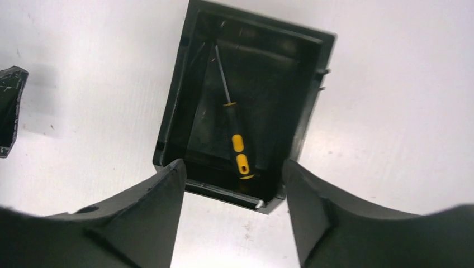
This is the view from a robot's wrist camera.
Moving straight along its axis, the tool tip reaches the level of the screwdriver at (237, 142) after 7 centimetres.
